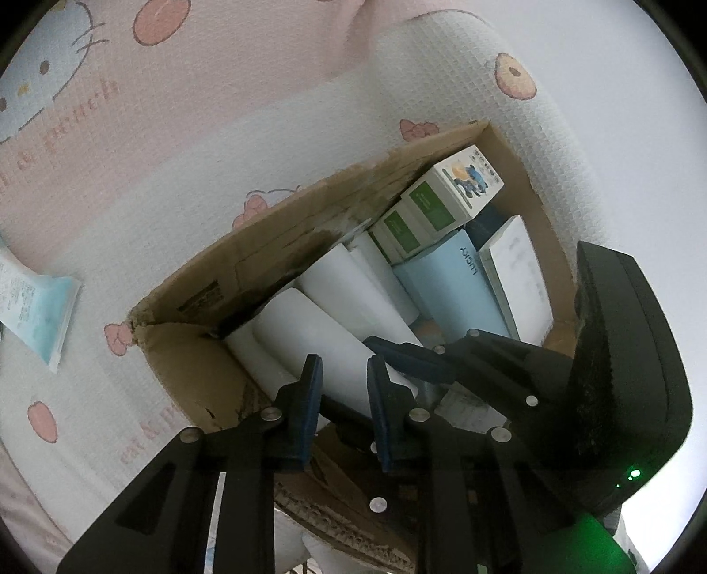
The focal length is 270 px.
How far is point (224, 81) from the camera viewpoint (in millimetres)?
229

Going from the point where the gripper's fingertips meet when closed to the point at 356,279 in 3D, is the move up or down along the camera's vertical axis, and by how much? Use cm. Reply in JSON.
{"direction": "up", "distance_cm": 4.5}

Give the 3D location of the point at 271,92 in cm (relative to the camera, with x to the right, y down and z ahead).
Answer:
(-10.4, -26.8, 27.5)

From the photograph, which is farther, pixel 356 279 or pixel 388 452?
pixel 356 279

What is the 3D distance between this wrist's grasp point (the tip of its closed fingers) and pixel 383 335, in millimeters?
62

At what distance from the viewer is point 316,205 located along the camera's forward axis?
4.69 inches

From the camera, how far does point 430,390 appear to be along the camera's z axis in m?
0.270

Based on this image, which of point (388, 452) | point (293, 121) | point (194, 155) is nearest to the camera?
point (388, 452)

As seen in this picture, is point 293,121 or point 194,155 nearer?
point 194,155

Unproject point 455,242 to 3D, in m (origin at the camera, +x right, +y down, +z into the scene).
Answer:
(0.087, -0.043, 0.209)

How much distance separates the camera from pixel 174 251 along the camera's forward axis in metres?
0.241

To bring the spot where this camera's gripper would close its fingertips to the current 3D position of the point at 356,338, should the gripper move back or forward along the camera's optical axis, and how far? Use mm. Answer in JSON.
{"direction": "forward", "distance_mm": 49}

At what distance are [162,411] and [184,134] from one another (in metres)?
0.315

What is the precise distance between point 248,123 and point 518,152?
12.24 inches

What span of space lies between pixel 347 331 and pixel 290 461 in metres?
0.120

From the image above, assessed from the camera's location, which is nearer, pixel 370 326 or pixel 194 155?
pixel 370 326

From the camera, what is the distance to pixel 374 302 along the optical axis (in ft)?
0.615

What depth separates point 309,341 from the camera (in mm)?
168

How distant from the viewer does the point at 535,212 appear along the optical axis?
8.30 inches

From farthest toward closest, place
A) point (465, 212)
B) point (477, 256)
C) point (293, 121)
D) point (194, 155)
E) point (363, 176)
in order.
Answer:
point (293, 121), point (194, 155), point (477, 256), point (465, 212), point (363, 176)

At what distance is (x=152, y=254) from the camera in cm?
23.0

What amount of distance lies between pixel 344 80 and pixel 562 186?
31.0cm

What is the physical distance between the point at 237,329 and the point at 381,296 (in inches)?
4.22

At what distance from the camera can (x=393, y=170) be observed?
0.477 feet

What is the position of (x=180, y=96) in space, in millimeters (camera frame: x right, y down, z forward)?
(-198, -233, 206)

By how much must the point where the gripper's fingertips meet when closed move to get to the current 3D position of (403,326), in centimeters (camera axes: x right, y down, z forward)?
(3.9, -1.1, 6.3)

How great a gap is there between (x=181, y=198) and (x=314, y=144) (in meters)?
0.177
